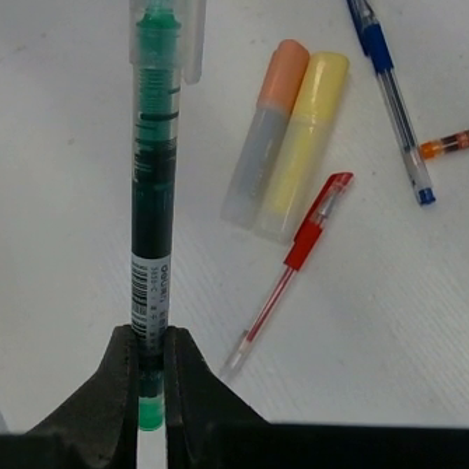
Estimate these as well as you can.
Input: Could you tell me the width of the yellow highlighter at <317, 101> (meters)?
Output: 0.025 meters, roughly.
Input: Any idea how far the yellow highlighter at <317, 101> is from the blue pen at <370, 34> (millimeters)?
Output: Best guess: 53 millimeters.
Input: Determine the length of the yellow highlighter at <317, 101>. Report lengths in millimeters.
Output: It comes to about 115 millimeters.
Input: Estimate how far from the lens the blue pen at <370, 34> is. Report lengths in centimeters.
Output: It's 32.7 centimeters away.
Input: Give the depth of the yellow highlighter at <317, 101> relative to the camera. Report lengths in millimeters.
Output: It's 325 millimeters away.
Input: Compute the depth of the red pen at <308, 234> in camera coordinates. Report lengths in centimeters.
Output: It's 32.7 centimeters away.
